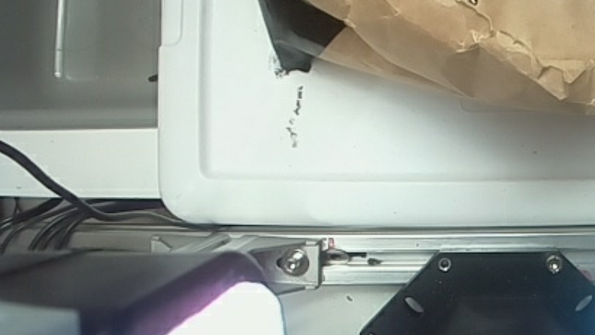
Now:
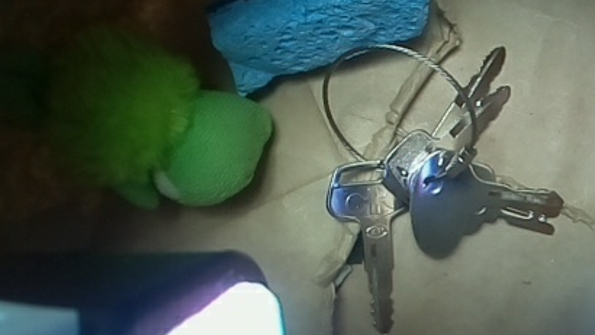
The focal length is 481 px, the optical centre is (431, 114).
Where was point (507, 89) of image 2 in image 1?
out of view
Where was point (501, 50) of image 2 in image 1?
out of view
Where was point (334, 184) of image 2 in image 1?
out of view
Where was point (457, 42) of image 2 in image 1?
out of view
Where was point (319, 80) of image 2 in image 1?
out of view
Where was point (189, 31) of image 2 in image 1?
out of view
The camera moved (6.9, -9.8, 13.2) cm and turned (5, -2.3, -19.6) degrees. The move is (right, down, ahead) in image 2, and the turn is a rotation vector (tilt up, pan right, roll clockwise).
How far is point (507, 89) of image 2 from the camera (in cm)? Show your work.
Match in image 1: out of view, so can't triangulate
Depth by eye ≈ 16.5 cm
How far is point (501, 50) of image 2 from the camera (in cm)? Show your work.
Match in image 1: out of view, so can't triangulate
Depth by eye ≈ 16.7 cm
